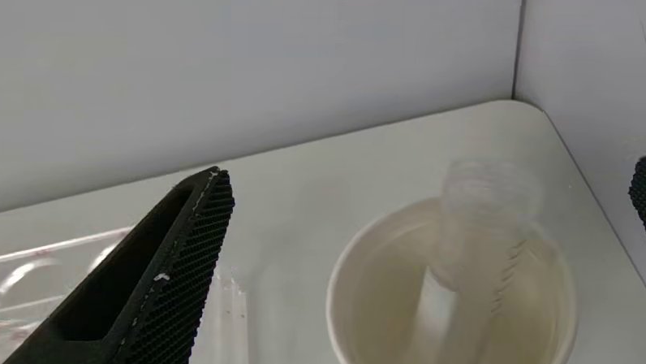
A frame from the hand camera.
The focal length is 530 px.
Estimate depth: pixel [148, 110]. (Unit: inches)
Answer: 13.0 inches.
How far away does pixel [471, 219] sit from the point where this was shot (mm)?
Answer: 175 millimetres.
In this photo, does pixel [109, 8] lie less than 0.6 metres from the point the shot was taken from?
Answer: Yes.
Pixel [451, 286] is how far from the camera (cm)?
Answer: 16.6 centimetres.
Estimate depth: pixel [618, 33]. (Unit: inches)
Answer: 8.4 inches.
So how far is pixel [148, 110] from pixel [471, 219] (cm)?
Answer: 22.3 centimetres.
